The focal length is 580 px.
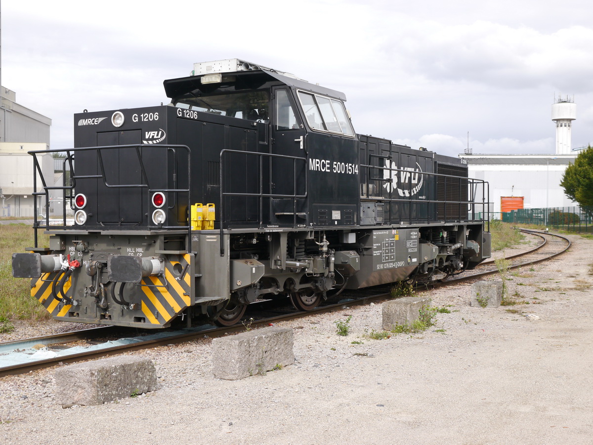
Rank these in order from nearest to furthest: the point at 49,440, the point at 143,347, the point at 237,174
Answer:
the point at 49,440, the point at 143,347, the point at 237,174

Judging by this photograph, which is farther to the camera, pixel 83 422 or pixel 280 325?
pixel 280 325

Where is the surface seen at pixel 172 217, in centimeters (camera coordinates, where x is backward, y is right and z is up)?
(-744, -161, 6)

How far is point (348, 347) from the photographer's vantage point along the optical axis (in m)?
7.16

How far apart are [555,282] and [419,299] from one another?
7.19 metres

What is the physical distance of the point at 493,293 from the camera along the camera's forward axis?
33.8ft

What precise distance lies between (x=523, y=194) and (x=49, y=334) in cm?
6551

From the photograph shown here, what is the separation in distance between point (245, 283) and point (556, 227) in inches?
1934

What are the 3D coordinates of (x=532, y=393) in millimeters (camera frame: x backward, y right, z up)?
(-5133, 2109, -1523)

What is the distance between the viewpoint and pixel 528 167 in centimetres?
6700

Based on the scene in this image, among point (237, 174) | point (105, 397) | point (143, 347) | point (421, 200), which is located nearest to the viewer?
point (105, 397)

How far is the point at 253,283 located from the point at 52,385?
2.90 metres

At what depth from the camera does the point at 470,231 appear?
1536 cm

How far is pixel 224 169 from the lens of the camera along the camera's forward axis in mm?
8156

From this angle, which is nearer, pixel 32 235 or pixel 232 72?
pixel 232 72

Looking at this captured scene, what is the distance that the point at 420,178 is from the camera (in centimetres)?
1310

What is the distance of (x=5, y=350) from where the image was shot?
691 cm

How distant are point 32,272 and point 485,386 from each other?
5491 mm

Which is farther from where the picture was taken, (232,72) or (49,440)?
(232,72)

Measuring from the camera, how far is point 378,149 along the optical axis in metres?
11.6

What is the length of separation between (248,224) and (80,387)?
161 inches

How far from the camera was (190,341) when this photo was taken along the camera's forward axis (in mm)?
7426

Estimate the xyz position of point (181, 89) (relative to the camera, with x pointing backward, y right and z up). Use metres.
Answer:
(-9.02, -1.80, 2.09)
